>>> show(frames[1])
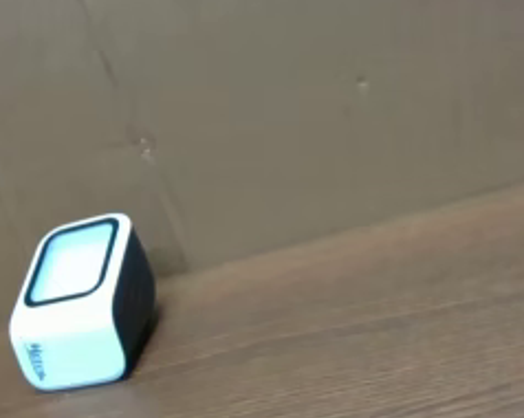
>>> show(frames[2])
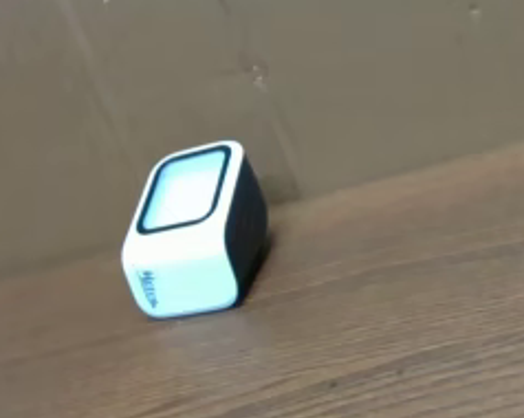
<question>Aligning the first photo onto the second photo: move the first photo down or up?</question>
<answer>Up</answer>
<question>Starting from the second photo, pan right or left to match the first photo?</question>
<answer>Right</answer>
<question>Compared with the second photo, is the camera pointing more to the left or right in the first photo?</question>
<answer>Right</answer>
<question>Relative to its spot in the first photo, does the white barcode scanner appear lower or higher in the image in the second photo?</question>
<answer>Higher</answer>
